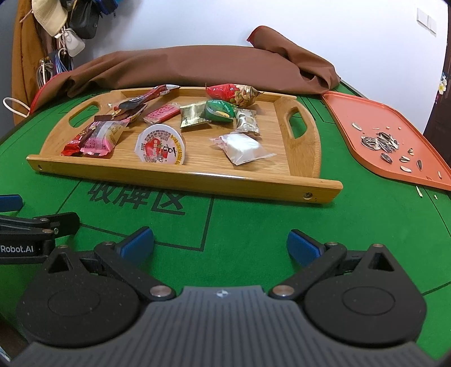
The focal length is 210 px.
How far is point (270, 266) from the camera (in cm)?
14.2
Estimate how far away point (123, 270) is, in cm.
6.6
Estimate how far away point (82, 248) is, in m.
0.14
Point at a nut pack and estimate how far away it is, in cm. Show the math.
Position in the image: (238, 93)
Edge pixels: (205, 91), (256, 98)
Size in the image = sqrt((256 - 205)^2 + (98 - 91)^2) = 51 px
Real size: about 7.7 cm
Distance from the camera = focal length * real size / size in the image = 210 * 7.7 / 51 = 31.7 cm
